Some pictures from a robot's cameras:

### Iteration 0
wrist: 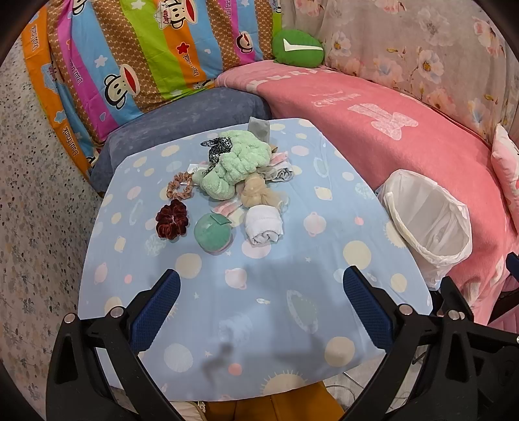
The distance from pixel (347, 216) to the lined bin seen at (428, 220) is 31.7 cm.
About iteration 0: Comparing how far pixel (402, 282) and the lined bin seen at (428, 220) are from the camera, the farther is the lined bin seen at (428, 220).

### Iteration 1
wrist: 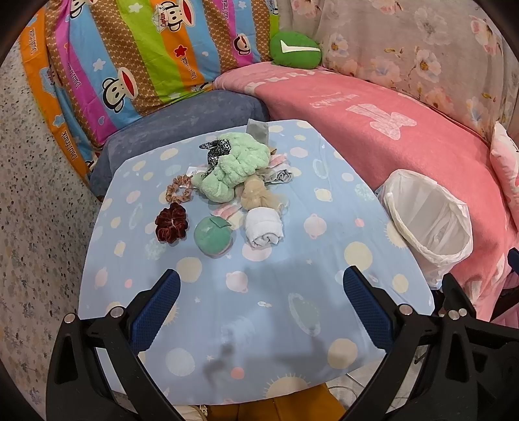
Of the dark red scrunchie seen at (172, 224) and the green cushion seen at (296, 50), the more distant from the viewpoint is the green cushion.
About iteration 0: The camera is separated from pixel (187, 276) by 30.4 cm.
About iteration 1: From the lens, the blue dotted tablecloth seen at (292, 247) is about 32.8 cm away.
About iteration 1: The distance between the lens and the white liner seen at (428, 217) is 41.3 cm.
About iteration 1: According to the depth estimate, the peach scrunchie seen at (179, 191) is 43.5 cm from the camera.
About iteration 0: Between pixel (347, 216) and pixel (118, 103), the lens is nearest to pixel (347, 216).
